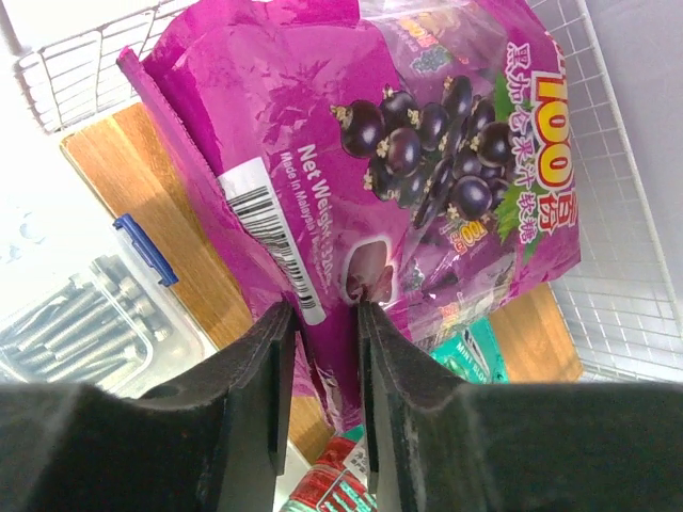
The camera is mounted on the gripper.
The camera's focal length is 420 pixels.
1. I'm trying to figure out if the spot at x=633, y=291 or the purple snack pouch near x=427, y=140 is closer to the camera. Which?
That's the purple snack pouch near x=427, y=140.
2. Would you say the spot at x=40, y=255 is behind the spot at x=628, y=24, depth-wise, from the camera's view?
no
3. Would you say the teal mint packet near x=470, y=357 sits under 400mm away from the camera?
yes
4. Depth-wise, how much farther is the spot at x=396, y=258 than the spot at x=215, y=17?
The spot at x=396, y=258 is 40mm farther back.
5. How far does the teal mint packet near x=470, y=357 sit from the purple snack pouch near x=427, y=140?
I get 129mm.
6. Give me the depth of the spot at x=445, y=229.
About 148mm from the camera.
